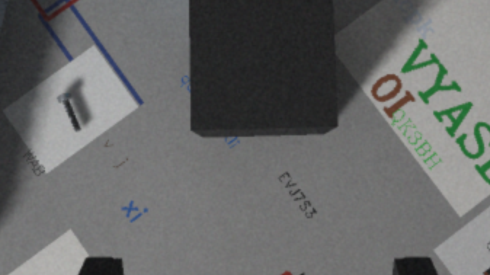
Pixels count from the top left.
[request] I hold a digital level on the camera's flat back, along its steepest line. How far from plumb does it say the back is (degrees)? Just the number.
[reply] 87
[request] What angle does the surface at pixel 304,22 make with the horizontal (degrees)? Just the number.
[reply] 0
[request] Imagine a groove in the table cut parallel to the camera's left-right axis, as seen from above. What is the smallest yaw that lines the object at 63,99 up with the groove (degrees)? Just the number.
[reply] 66
